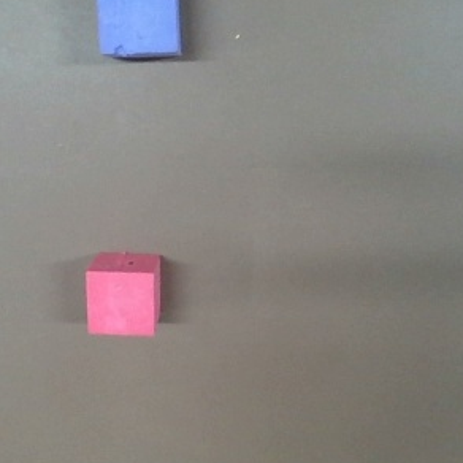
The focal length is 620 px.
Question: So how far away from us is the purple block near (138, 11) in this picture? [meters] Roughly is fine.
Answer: roughly 0.47 meters

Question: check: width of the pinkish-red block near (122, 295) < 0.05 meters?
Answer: no

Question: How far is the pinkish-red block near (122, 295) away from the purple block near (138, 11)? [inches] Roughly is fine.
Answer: roughly 9 inches

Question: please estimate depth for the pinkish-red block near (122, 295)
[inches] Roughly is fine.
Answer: roughly 21 inches

